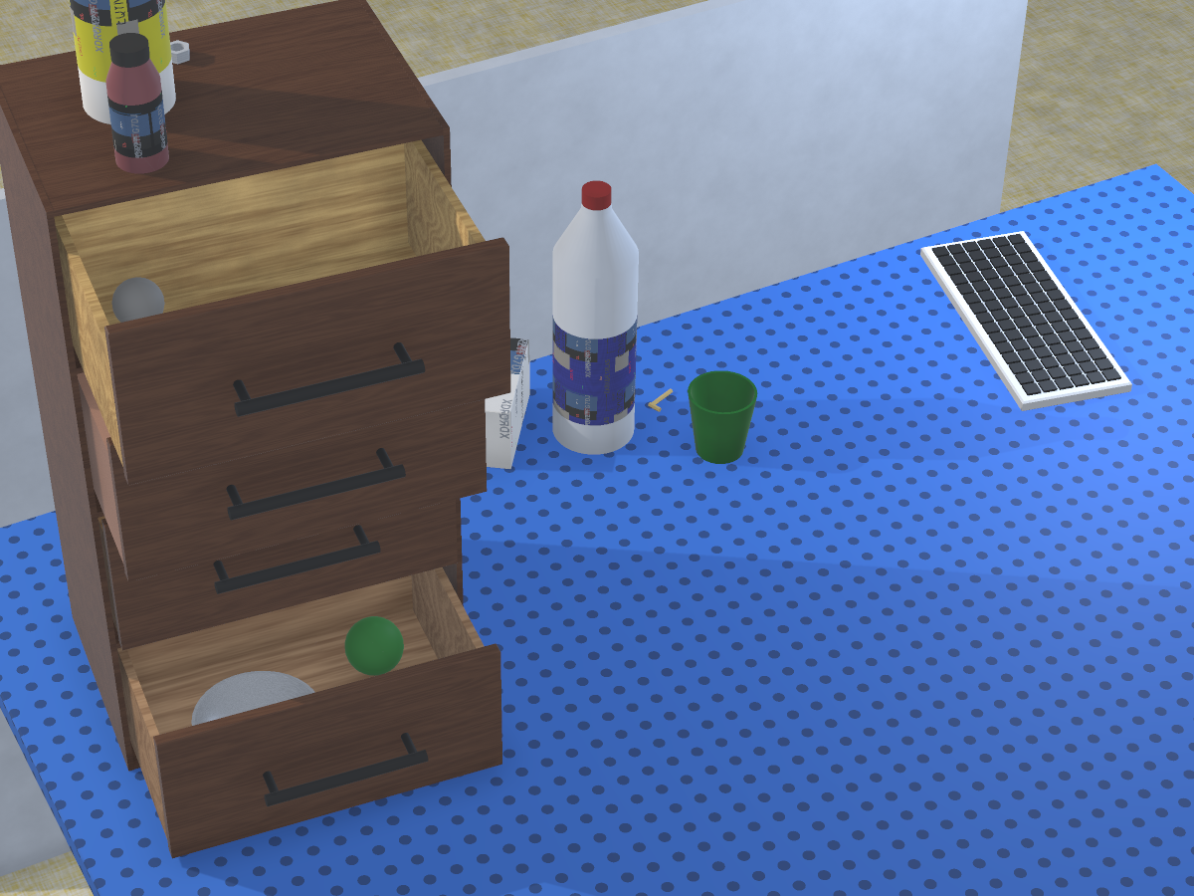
> Say the depth of the keyboard at <1025, 321>. Measure in m.
About 2.98 m from the camera.
> How much distance separates the camera from the surface at <472, 631> (m)?
It's about 2.43 m away.
> is the bottle at <594, 328> closer than 5 m to the camera
Yep.
> how far the ball at <137, 300> from the keyboard at <1025, 321>
Measure in m.
Just about 1.18 m.
